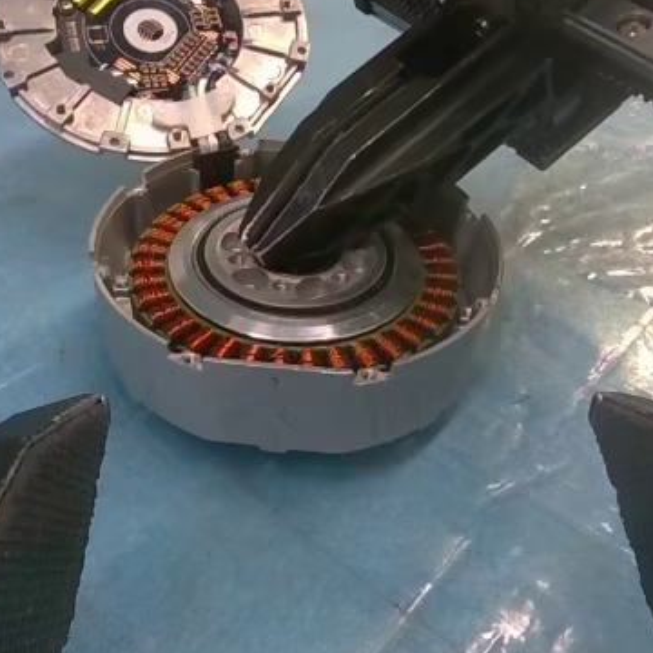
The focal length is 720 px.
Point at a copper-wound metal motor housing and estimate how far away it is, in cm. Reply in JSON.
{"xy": [343, 358], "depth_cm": 14.5}
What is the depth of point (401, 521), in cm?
15.3
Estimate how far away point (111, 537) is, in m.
0.148
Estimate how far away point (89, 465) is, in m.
0.097
